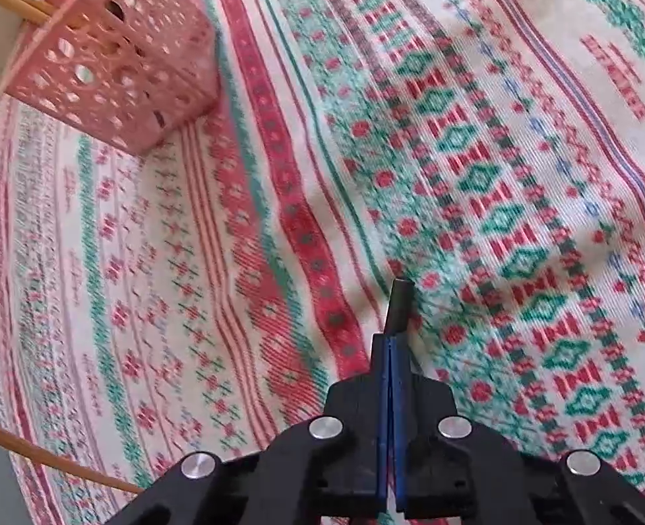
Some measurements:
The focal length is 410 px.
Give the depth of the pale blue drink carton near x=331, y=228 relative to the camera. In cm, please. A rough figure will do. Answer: I can't tell, because I don't see any pale blue drink carton.
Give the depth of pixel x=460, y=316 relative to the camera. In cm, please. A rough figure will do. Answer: I'd estimate 12 centimeters.
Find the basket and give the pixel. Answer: x=115, y=65
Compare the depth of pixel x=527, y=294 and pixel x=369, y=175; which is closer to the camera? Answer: Pixel x=527, y=294 is nearer the lens.
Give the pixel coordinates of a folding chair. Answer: I can't answer that: there isn't a folding chair in the photo.
